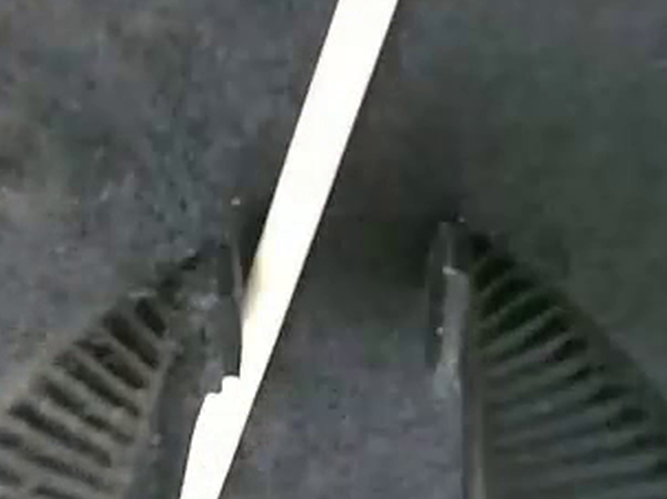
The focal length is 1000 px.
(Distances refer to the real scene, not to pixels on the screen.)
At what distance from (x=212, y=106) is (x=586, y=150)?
0.046 metres

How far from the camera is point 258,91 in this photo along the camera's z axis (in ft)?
0.386

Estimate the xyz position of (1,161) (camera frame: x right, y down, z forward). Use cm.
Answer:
(-4.1, -1.1, 12.1)

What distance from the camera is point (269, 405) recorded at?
0.452 feet

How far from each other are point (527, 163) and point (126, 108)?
0.161 ft

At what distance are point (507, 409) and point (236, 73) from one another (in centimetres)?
4.9

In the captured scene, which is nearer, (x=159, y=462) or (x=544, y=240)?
(x=159, y=462)

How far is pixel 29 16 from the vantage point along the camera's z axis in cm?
11.3

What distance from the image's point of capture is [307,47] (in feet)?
0.378

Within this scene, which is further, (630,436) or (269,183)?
(269,183)

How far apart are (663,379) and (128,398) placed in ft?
0.241

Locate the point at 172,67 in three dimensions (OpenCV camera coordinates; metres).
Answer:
(-0.019, -0.021, 0.116)

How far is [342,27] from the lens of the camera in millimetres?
114

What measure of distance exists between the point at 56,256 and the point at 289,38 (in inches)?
1.62

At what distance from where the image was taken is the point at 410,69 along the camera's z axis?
11.7cm

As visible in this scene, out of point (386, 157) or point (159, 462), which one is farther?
point (386, 157)

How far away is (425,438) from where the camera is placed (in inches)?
5.53

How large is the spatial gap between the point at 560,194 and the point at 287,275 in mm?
36

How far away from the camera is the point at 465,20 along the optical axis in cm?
11.4

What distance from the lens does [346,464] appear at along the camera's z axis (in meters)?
0.142

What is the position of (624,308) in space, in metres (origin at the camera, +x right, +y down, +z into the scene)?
(0.038, 0.008, 0.132)
